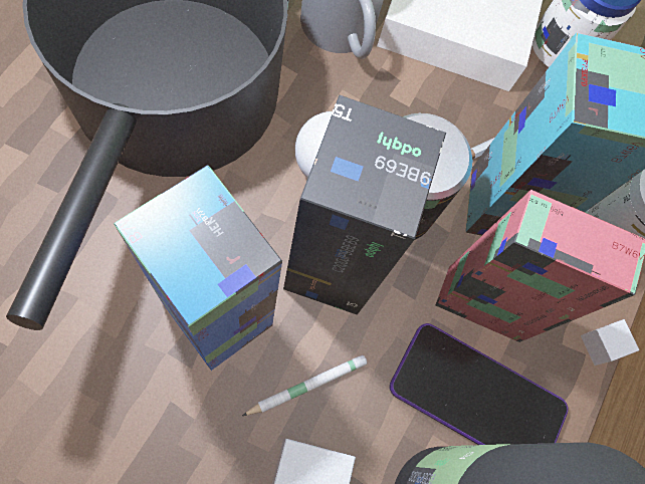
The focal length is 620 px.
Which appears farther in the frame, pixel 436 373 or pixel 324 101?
pixel 324 101

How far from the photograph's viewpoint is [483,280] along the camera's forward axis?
0.454 meters

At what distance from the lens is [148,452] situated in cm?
48.5

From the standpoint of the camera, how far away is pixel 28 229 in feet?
1.746

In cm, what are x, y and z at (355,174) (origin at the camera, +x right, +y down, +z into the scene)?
(1.9, -3.9, 35.4)

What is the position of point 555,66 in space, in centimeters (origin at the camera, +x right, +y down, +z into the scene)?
(16.3, -12.3, 43.1)

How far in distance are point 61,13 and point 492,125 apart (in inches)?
16.16

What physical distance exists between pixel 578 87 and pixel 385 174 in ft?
0.471

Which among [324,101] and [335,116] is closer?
[335,116]

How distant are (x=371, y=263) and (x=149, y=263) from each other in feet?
0.471

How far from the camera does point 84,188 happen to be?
0.415 meters

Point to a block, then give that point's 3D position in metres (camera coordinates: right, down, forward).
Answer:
[610, 342], at (0.248, 0.087, 0.525)

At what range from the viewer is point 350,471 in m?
0.455

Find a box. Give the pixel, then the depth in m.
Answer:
(206,264), 0.342 m

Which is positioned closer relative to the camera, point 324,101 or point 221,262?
point 221,262

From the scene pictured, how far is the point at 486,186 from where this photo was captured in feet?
1.759

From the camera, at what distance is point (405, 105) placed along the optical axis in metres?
0.612

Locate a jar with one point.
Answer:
(590, 4)

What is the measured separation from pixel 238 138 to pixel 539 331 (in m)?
0.302

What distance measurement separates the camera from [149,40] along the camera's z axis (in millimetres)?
600
